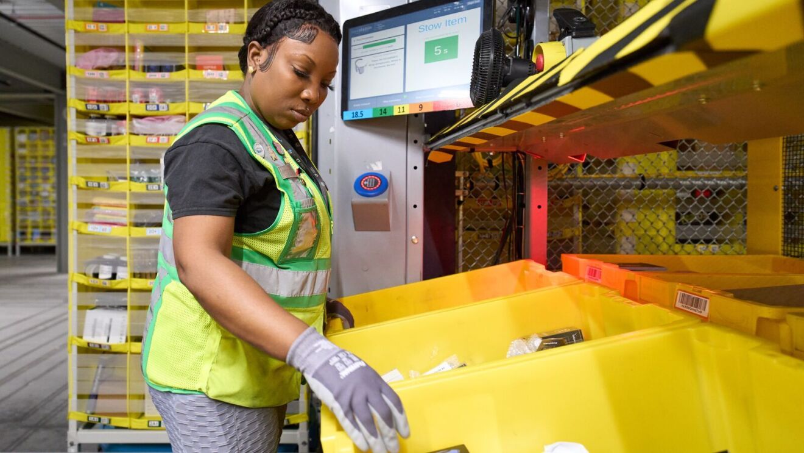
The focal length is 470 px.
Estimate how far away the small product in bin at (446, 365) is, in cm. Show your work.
Endpoints: (422, 374), (465, 362)
True size: about 12.8 cm
Size in the image = sqrt((465 - 422)^2 + (374 - 362)^2) = 45 px
Distance from the camera = focal length * true size / size in the image = 470 * 12.8 / 45 = 133.7 cm
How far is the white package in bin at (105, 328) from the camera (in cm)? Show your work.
Endpoints: (83, 326), (127, 326)
True size: about 24.2 cm
Size in the image = 127 - 83 = 44 px
Distance from the camera = focal length * true size / size in the image = 470 * 24.2 / 44 = 258.5 cm
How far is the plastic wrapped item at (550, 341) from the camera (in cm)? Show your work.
Endpoints: (507, 350), (582, 333)
True size: about 21.2 cm
Size in the image = sqrt((582 - 507)^2 + (350 - 333)^2) = 77 px
Distance from the camera = focal length * true size / size in the image = 470 * 21.2 / 77 = 129.4 cm
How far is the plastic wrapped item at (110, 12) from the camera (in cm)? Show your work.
Endpoints: (92, 11), (124, 13)
True size: about 17.3 cm
Size in the image = sqrt((124 - 92)^2 + (13 - 11)^2) = 32 px
Distance from the camera = focal length * true size / size in the image = 470 * 17.3 / 32 = 254.1 cm
